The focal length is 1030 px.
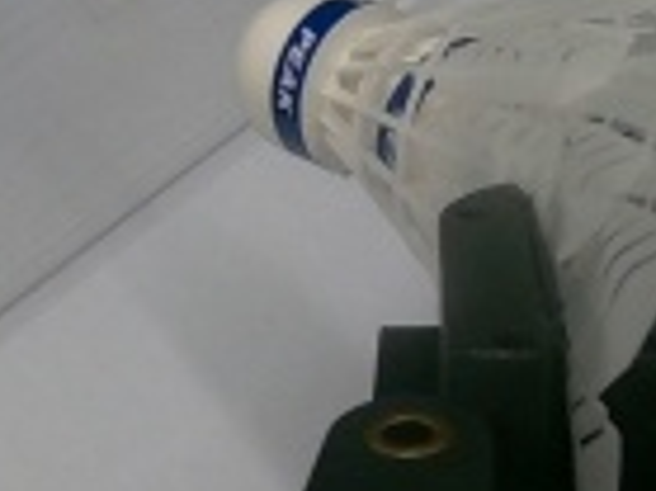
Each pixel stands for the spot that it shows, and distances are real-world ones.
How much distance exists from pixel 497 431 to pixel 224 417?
14.1 centimetres

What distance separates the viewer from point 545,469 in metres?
0.080

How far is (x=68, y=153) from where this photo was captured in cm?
26.9

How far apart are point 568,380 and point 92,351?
16.6cm

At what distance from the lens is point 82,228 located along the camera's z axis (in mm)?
253

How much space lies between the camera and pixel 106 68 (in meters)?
0.283

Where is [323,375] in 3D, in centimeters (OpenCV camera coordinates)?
(0.0, 2.7, 21.4)

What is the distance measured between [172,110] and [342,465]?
0.207 m

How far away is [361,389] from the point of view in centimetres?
20.9

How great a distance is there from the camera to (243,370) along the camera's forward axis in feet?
0.721

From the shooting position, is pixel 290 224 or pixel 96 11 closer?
pixel 290 224

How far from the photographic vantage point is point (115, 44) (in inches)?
11.31

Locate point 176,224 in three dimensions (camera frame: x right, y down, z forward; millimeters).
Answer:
(-34, -5, 247)

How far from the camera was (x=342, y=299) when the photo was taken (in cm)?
22.2

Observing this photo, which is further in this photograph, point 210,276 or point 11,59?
point 11,59

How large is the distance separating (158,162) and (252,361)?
0.064m
